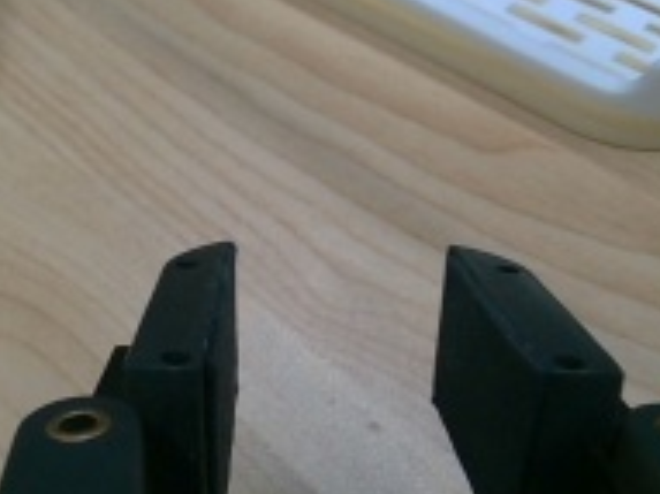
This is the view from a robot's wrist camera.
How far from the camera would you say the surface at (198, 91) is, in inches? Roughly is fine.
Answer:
Estimated at 8 inches.
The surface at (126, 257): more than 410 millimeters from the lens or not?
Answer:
nope
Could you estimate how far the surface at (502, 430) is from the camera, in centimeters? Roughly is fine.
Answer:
About 8 centimeters.
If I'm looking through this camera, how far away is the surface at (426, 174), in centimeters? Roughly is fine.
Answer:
It's 19 centimeters away.
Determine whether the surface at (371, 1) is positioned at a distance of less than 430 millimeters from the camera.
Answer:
yep
